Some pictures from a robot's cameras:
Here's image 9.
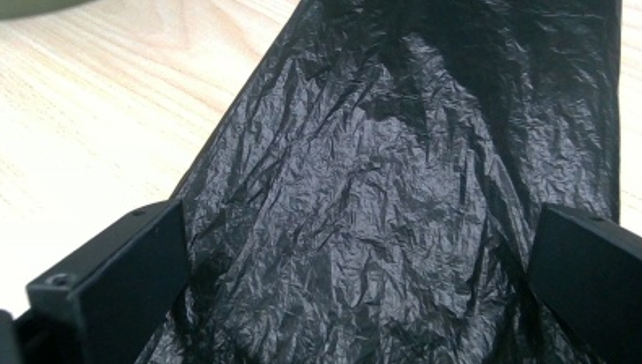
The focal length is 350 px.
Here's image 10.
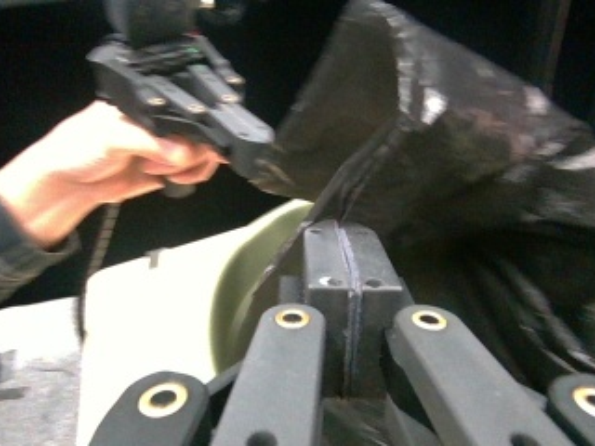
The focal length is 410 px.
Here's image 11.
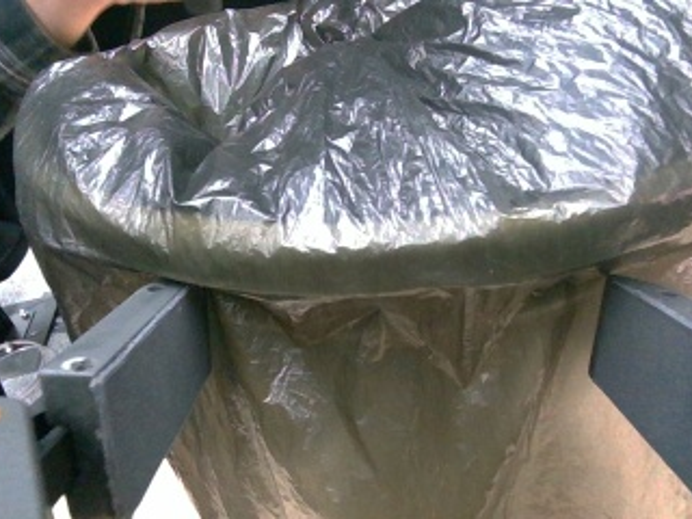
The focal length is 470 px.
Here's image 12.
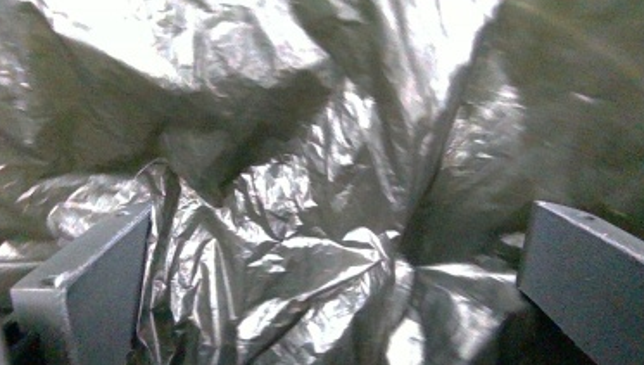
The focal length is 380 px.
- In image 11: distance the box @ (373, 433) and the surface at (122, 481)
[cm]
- roughly 5.8 centimeters
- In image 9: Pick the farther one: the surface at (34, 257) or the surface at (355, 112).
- the surface at (355, 112)
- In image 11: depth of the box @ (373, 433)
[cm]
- roughly 11.2 centimeters
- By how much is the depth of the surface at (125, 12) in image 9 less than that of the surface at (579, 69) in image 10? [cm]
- 116.5 centimeters
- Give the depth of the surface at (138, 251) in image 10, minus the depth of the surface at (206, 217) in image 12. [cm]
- 115.4 centimeters
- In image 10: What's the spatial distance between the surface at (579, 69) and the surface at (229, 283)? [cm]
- roughly 155.7 centimeters
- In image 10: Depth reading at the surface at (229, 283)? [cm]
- roughly 20.8 centimeters
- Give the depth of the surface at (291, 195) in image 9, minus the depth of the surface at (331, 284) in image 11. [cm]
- 2.8 centimeters
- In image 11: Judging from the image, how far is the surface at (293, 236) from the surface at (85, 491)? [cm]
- roughly 5.0 centimeters
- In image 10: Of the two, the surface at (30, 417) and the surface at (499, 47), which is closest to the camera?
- the surface at (30, 417)
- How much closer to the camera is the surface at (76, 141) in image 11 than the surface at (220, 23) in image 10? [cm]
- 90.3 centimeters
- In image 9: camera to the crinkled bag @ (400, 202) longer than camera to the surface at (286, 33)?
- no
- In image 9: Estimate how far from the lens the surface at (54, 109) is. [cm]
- roughly 12.6 centimeters
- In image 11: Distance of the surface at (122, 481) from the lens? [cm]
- roughly 7.0 centimeters
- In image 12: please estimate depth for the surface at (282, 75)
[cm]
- roughly 10.2 centimeters
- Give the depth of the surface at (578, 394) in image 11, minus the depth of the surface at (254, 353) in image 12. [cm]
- 2.5 centimeters
